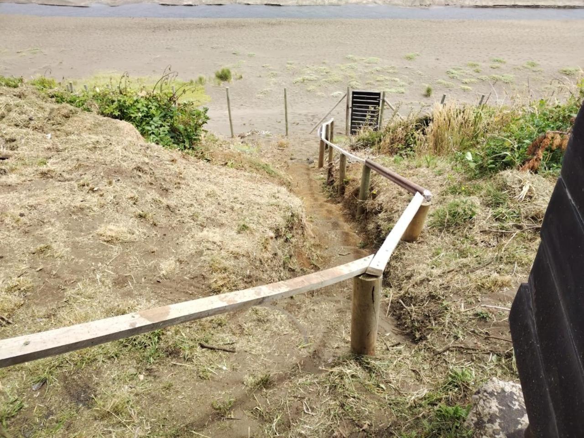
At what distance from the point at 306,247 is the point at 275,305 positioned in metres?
1.66

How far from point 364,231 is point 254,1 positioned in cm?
3331

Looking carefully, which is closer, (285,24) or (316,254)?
(316,254)

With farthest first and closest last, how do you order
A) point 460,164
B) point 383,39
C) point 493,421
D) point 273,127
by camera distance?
point 383,39
point 273,127
point 460,164
point 493,421

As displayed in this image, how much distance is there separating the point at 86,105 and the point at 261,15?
26899 millimetres

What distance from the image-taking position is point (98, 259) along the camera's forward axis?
137 inches

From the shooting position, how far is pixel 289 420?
88.6 inches

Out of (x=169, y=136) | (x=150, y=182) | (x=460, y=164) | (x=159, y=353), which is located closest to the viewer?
(x=159, y=353)

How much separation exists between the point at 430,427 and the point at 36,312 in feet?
9.07

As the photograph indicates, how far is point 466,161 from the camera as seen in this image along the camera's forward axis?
5.63m

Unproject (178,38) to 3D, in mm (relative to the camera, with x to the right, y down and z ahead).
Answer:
(-7173, -11416, 24641)

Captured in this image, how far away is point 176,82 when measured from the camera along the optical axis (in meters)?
17.9

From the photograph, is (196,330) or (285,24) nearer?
(196,330)

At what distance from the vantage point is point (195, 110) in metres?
7.93

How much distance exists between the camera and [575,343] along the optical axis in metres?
0.80

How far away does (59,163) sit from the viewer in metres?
4.94

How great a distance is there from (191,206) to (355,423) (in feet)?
10.2

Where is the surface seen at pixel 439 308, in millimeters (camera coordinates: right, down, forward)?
(1232, 747, 3262)

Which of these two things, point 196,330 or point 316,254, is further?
point 316,254

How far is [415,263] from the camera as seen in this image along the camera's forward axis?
13.1ft

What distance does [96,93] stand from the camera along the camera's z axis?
303 inches

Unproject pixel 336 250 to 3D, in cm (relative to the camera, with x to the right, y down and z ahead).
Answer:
(61, 44, 543)

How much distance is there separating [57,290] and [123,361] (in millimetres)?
990
